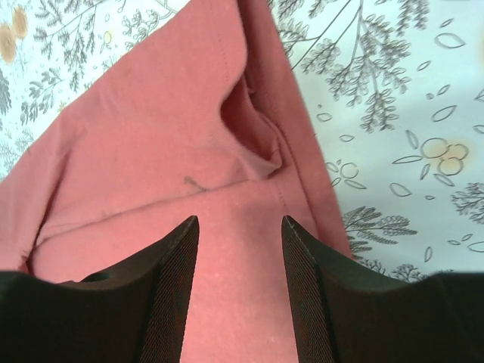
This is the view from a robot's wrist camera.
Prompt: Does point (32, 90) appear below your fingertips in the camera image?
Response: no

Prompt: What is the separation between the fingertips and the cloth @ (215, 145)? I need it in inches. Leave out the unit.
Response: 1.9

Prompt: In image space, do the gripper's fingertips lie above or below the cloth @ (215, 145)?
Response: below

